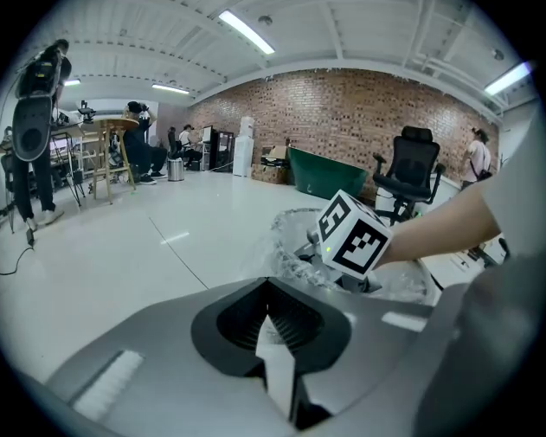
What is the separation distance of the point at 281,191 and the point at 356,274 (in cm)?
171.4

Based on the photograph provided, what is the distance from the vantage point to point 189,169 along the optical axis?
3.06 meters

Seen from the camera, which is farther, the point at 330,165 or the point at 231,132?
the point at 231,132

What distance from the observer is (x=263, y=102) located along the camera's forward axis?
2.34 meters

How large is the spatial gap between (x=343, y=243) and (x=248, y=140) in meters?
2.93

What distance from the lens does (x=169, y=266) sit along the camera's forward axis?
14.40 inches

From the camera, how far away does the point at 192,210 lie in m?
0.81

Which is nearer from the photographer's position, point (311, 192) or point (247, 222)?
point (247, 222)

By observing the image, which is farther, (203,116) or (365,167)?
(203,116)

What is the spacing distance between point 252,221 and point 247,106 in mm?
3288

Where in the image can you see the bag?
(294, 255)

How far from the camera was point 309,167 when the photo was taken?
172.1 cm

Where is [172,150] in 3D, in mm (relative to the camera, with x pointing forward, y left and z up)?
(2542, 2500, 1712)

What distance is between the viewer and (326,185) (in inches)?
67.46

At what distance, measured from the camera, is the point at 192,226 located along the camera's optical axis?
629 mm

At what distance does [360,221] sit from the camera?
11.7 cm

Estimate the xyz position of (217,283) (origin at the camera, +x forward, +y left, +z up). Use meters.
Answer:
(0.361, 0.169, -0.201)

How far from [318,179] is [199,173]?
2.46 metres
